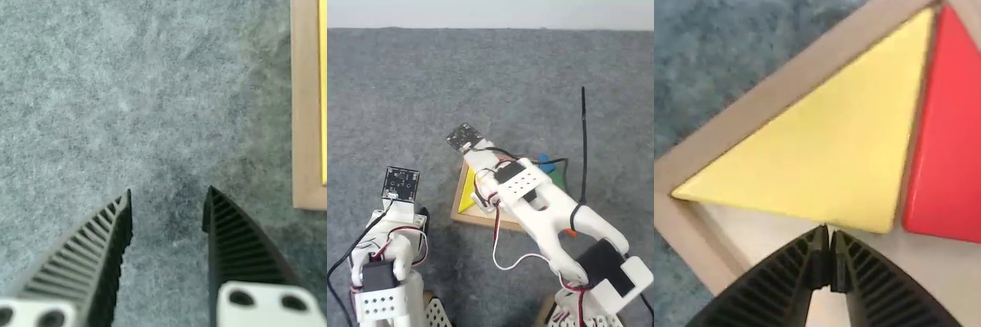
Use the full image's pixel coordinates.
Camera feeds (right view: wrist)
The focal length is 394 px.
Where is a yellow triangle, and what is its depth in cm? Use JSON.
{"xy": [825, 160], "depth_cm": 12.9}
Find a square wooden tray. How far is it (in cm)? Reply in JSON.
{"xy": [783, 91], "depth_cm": 12.4}
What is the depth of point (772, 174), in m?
0.13
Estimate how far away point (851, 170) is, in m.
0.13
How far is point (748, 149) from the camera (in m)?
0.13
